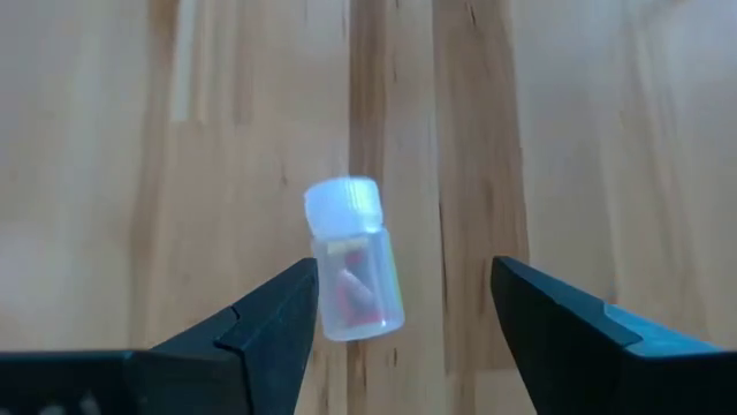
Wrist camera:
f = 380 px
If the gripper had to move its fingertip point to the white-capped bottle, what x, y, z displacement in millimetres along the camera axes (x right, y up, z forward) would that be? (-16, -22, 38)
